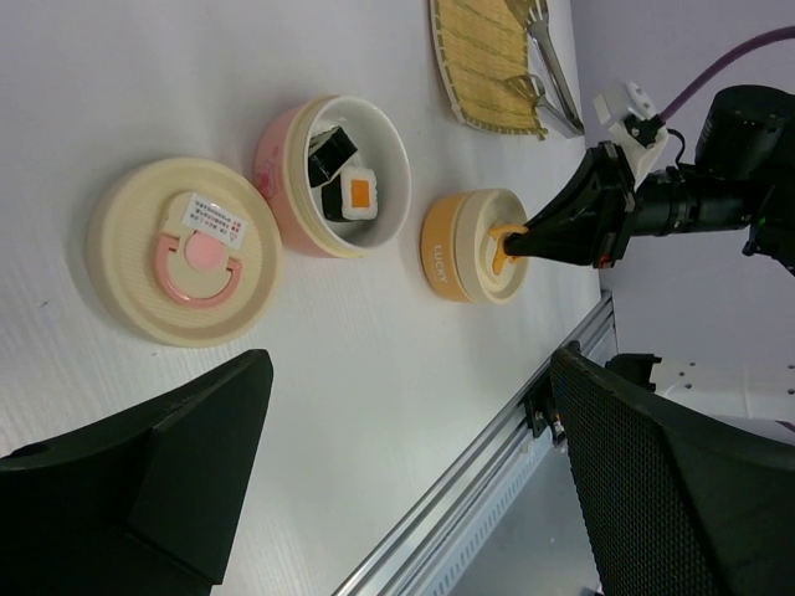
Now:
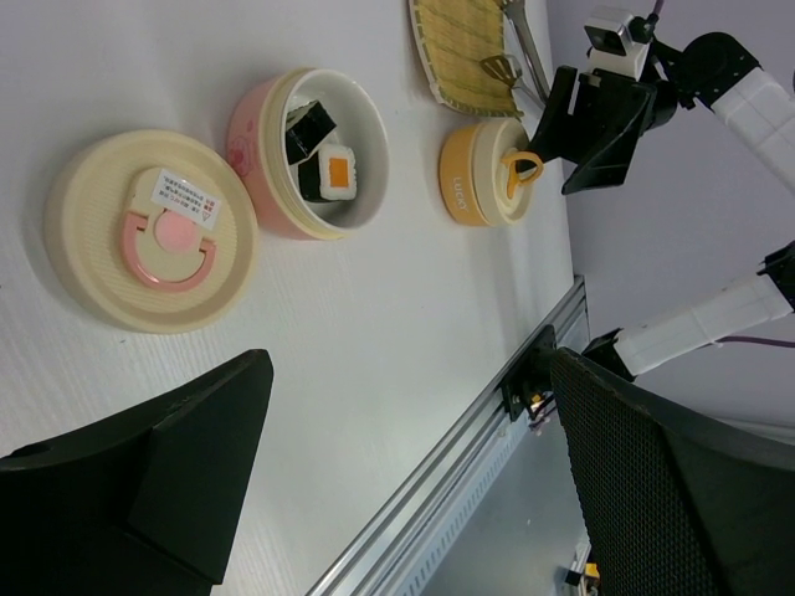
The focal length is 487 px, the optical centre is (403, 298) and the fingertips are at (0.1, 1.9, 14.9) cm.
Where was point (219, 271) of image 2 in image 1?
[244, 288]
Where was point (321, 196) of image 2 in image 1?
[342, 216]
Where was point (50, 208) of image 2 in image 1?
[91, 231]
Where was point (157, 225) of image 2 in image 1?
[187, 246]
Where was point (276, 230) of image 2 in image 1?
[299, 249]
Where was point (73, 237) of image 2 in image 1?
[111, 258]
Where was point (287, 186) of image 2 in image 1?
[309, 208]
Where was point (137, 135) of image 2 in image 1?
[171, 163]
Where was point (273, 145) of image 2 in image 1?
[297, 170]
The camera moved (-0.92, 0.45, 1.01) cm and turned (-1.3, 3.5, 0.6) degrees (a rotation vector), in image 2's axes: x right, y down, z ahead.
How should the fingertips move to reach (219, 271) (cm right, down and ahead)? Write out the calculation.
Same point in image 1: (244, 288)
Lens distortion: small
Corrected for the turn = (244, 288) rotated by (1.3, -3.5, -0.6) degrees = (210, 278)
Disparity in x = 210 - 219 = -9 px, too small to triangulate
Depth ≈ 30.1 cm
Right of the camera = (x - centre x) · depth / focal length = (219 - 403) · 30.1 / 487 = -11.4 cm
Down from the camera = (y - centre y) · depth / focal length = (271 - 298) · 30.1 / 487 = -1.7 cm
Offset = (right, down, depth) - fingertips = (-11.4, -1.7, 30.1) - (0.1, 1.9, 14.9) = (-11.5, -3.6, 15.2) cm
Between the fingers? no
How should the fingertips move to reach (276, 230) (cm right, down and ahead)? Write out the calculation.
Same point in image 1: (299, 249)
Lens distortion: small
Corrected for the turn = (299, 249) rotated by (1.3, -3.5, -0.6) degrees = (267, 238)
Disparity in x = 267 - 276 = -9 px, too small to triangulate
Depth ≈ 33.8 cm
Right of the camera = (x - centre x) · depth / focal length = (276 - 403) · 33.8 / 487 = -8.8 cm
Down from the camera = (y - centre y) · depth / focal length = (230 - 298) · 33.8 / 487 = -4.7 cm
Offset = (right, down, depth) - fingertips = (-8.8, -4.7, 33.8) - (0.1, 1.9, 14.9) = (-8.9, -6.6, 18.9) cm
Between the fingers? no
